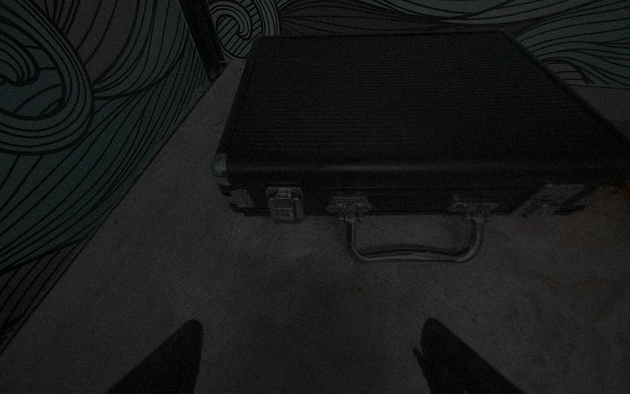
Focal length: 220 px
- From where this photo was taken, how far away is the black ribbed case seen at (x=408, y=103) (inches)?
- 7.3 inches
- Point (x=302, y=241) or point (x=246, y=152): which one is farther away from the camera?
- point (x=302, y=241)
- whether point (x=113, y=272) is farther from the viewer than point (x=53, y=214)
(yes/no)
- no
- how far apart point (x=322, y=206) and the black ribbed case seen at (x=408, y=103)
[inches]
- 4.3 inches
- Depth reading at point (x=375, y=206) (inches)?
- 6.9 inches
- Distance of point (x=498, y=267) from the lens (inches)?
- 6.8 inches
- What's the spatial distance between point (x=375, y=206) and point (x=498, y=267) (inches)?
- 4.2 inches
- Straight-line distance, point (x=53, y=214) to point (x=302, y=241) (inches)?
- 9.8 inches
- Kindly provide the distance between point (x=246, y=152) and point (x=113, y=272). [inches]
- 5.9 inches
